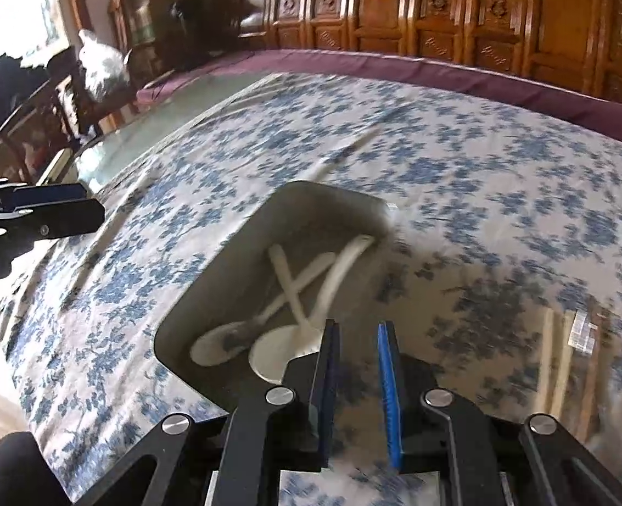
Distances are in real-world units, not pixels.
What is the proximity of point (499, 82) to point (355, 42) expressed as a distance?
0.638 meters

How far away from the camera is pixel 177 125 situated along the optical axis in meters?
0.633

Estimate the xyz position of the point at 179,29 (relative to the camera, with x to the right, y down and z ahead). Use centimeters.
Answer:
(-73.2, -114.5, 139.1)

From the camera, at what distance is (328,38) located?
1.245 meters

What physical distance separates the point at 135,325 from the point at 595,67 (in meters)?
1.344

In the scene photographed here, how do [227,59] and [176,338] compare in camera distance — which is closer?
[176,338]

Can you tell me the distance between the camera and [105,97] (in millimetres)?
1407

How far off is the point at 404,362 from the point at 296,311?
0.177m

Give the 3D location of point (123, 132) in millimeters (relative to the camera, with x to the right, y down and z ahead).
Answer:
(-473, -290, 708)

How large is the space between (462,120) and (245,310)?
430 mm

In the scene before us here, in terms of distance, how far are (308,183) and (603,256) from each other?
31.7cm

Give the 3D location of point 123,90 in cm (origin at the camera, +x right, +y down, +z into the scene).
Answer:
(-104.1, -84.9, 146.3)

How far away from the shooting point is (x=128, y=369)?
0.888 ft

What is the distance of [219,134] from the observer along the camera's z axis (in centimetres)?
55.5

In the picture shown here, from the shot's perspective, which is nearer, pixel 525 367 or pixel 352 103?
pixel 525 367

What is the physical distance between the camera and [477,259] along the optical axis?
0.938ft

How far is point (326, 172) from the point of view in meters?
0.414

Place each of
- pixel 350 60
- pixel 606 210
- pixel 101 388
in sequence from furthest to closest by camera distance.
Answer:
pixel 350 60 → pixel 606 210 → pixel 101 388

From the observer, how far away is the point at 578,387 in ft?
0.601

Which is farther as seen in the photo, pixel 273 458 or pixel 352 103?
pixel 352 103

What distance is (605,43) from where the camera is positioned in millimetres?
612

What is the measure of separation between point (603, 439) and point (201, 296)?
13.21 inches

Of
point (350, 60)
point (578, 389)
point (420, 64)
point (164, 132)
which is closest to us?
point (578, 389)
